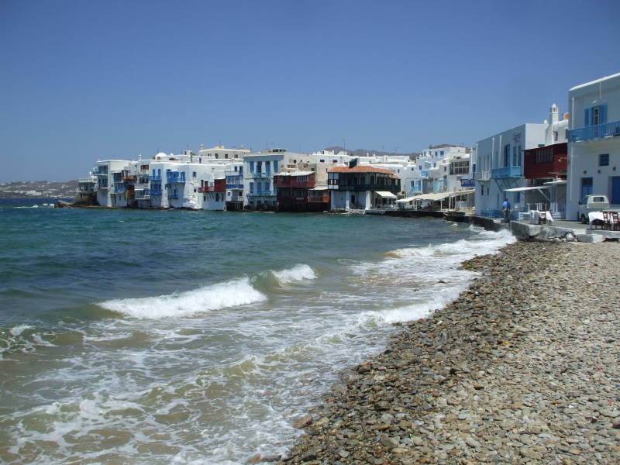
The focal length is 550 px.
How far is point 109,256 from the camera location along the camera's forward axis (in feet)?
80.2

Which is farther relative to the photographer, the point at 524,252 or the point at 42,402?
the point at 524,252

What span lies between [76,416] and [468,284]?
39.6 ft

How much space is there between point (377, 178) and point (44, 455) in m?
70.8

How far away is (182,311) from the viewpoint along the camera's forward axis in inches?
532

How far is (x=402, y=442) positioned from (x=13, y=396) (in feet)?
18.5

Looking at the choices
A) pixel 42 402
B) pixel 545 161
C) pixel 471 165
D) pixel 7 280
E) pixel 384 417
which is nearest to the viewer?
pixel 384 417

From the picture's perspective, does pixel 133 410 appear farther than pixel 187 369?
No

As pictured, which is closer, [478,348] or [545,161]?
[478,348]

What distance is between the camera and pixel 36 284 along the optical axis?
55.2 ft

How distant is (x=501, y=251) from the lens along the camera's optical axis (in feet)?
76.8

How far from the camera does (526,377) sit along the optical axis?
6961 millimetres

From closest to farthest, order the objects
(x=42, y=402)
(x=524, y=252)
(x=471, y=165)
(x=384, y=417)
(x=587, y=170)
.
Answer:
(x=384, y=417), (x=42, y=402), (x=524, y=252), (x=587, y=170), (x=471, y=165)

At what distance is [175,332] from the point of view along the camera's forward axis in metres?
11.5

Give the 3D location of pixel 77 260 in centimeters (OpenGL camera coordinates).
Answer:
(-980, -116, -2306)

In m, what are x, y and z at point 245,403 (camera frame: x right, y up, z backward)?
(-0.89, -2.36, -7.56)

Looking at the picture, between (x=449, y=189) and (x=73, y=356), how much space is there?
6286cm

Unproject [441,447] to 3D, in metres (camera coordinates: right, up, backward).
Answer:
(1.30, -2.13, -5.43)

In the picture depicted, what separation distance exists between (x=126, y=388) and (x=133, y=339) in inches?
114

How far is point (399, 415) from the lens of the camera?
6367 mm

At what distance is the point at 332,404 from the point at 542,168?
31003 millimetres

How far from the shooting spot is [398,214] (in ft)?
219

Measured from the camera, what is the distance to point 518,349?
8.21m
